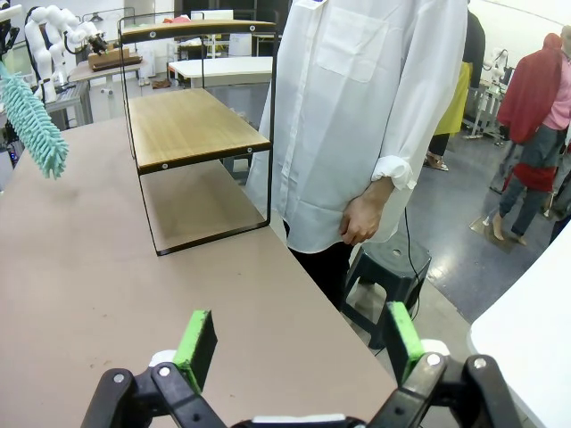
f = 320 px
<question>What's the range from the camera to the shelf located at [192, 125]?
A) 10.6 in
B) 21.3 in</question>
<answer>B) 21.3 in</answer>
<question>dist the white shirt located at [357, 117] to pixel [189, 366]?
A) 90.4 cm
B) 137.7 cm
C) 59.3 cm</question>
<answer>C) 59.3 cm</answer>
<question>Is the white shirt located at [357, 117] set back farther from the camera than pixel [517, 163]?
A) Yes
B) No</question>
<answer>B) No</answer>
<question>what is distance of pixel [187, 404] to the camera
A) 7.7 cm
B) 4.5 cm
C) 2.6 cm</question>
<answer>A) 7.7 cm</answer>
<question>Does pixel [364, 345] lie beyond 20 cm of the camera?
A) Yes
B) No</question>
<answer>A) Yes</answer>
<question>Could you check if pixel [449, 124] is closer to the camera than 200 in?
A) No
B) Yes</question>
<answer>B) Yes</answer>
